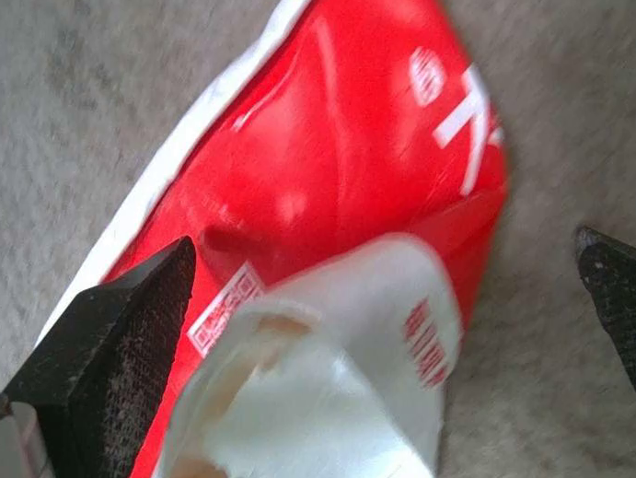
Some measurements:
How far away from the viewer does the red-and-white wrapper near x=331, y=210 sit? 140 mm
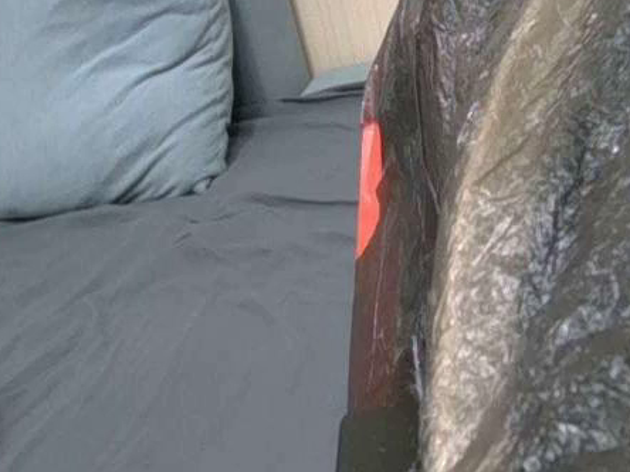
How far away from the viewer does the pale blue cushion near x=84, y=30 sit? 1090 mm
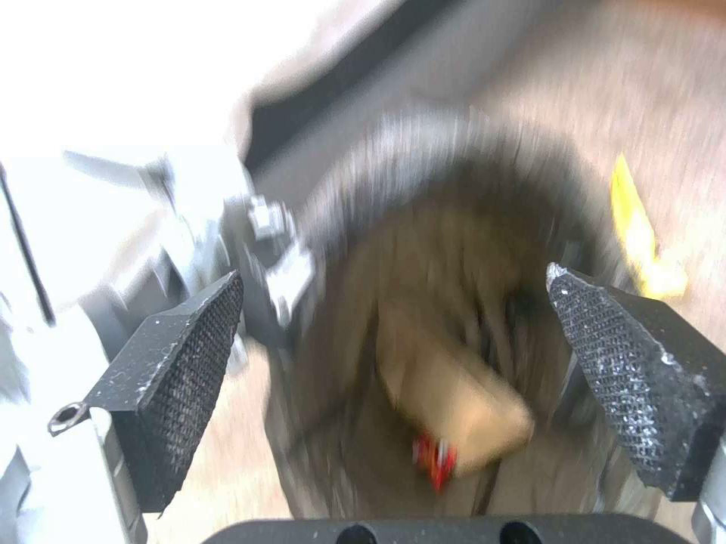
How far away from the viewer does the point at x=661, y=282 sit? 478 mm
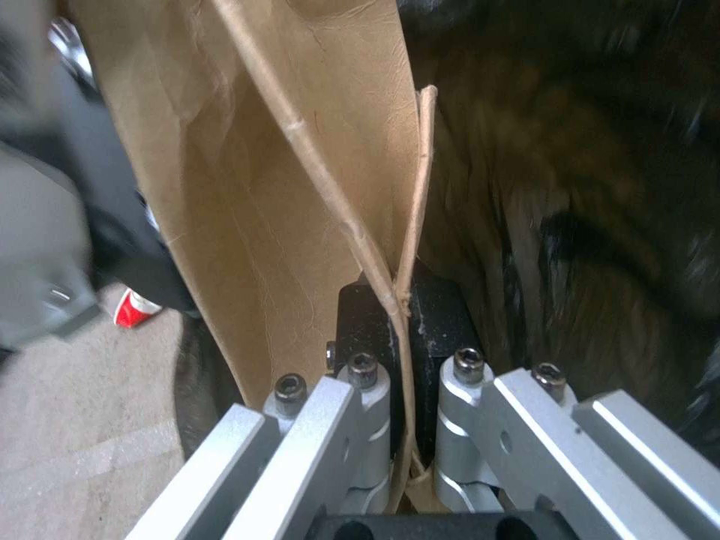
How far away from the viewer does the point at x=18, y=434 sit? 652 mm
